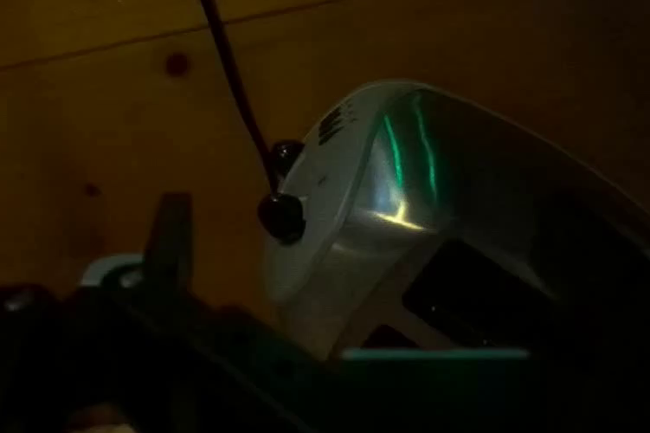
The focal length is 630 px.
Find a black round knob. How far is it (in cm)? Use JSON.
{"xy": [279, 208], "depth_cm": 30.2}
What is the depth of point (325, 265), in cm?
28.3
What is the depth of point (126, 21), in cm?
45.5
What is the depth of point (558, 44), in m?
0.400
